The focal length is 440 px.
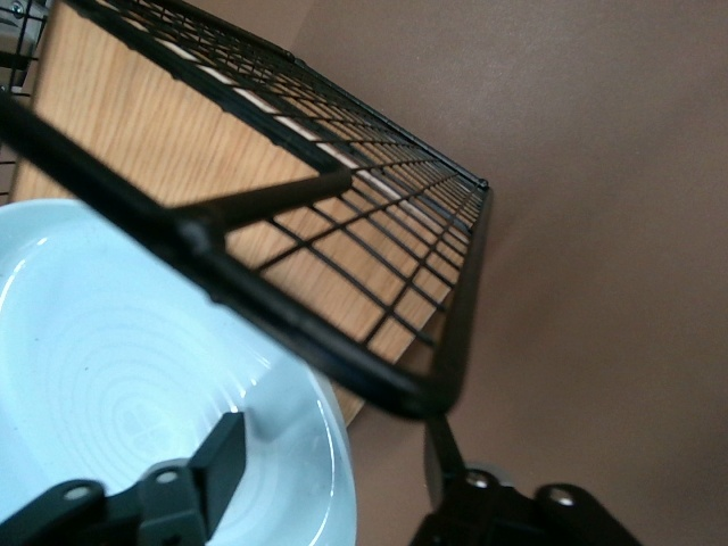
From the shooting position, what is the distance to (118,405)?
17.1 centimetres

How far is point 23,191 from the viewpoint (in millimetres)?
161

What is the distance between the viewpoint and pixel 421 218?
4.63 inches

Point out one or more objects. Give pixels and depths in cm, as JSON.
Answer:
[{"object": "wooden tray", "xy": [137, 124], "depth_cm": 14.2}, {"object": "pale-blue plate", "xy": [137, 377], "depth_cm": 16.5}]

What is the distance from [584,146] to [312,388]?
0.210 metres

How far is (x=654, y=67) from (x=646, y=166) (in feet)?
0.168

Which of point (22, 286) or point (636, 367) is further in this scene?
point (636, 367)

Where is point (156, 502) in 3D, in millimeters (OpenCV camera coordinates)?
(-50, 54, 104)

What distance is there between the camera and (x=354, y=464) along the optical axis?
36.2 centimetres

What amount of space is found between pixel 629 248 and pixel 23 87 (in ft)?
1.436

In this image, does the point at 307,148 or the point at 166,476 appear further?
the point at 166,476

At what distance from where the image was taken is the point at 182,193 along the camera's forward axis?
0.144m

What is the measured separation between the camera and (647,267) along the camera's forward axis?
0.846 feet

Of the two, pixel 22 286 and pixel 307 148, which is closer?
pixel 307 148

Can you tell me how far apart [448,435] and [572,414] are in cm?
19.9

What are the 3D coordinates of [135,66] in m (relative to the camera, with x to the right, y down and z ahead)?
(-0.072, -0.065, 0.136)

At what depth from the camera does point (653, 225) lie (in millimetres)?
251

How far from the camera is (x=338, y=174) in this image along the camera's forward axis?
0.083 meters
